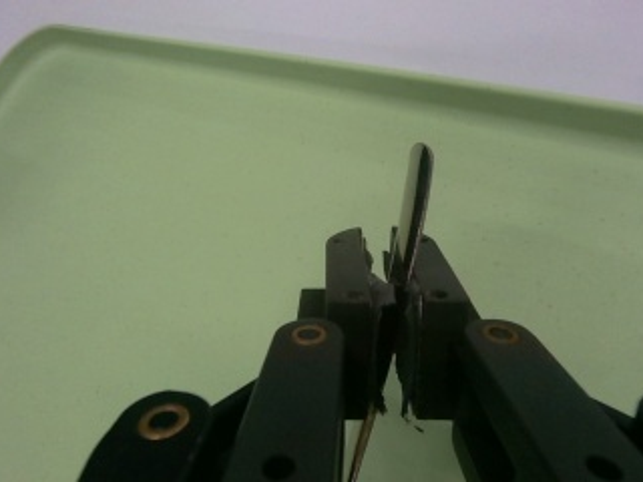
Measured from the camera, point x=549, y=55 is 147 mm away.
Measured from the camera, point x=418, y=37 is 172 mm away.
Measured from the camera, point x=163, y=181 is 197 mm away.
Measured from the camera, point x=256, y=414 is 55 mm away.
Measured from the camera, point x=103, y=37 is 248 mm away.
